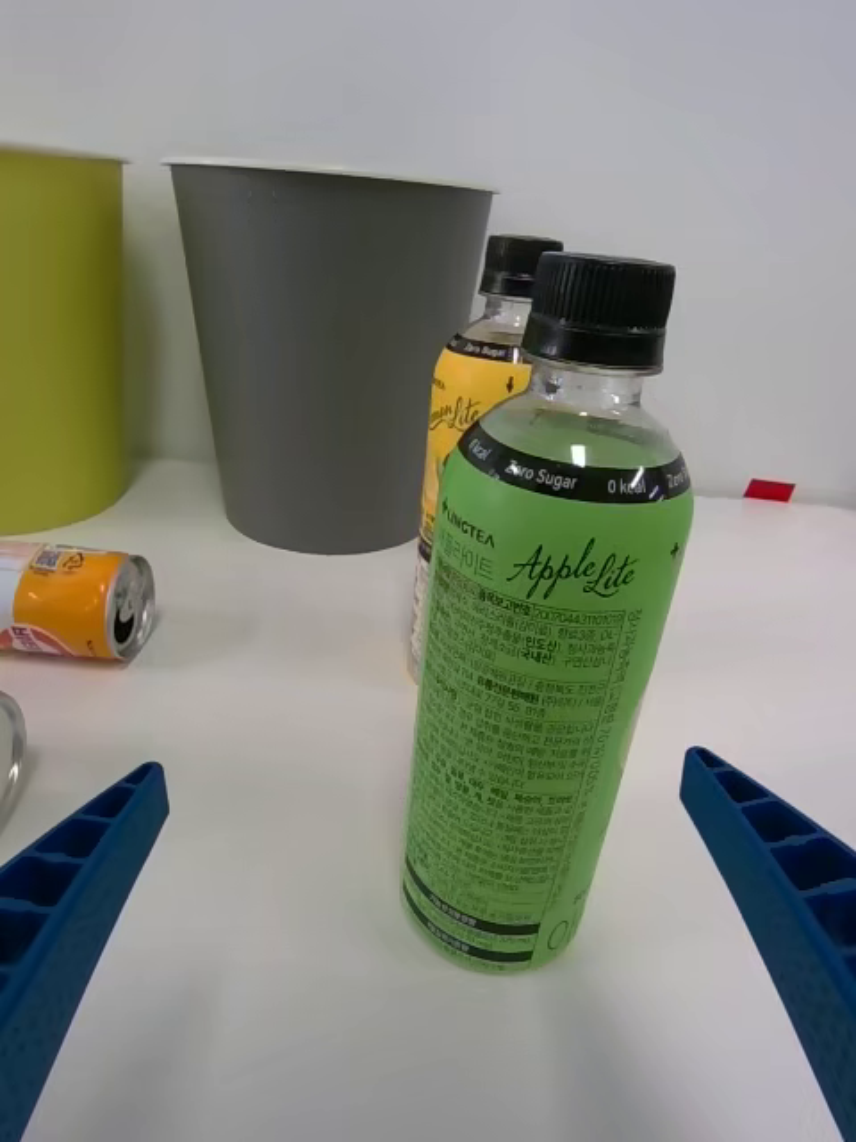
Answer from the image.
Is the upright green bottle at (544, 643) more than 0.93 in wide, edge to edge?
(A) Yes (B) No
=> A
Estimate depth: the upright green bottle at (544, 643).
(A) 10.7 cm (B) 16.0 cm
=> B
